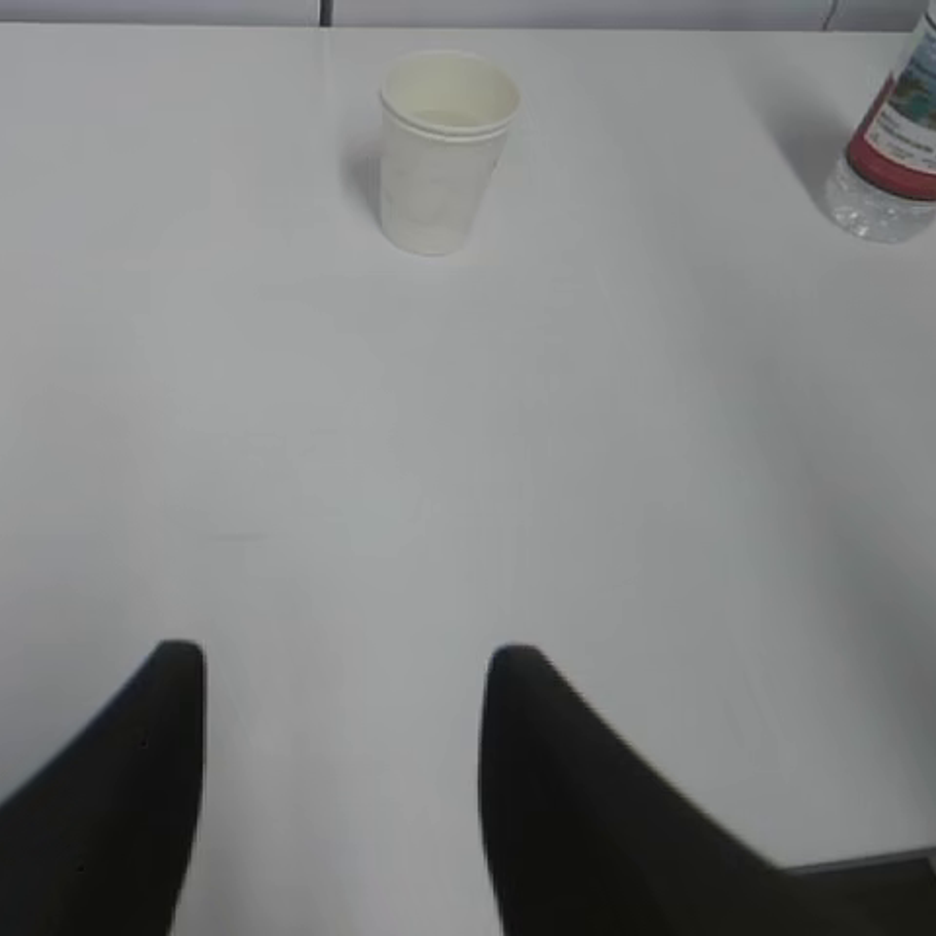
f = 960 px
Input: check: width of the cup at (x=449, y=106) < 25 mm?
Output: no
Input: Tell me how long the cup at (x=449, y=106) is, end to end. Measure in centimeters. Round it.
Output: 10 cm
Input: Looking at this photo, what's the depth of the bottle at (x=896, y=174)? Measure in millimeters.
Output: 527 mm
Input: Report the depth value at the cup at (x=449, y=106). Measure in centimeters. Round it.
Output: 52 cm
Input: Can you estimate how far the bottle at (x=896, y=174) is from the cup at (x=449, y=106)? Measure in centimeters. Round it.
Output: 25 cm
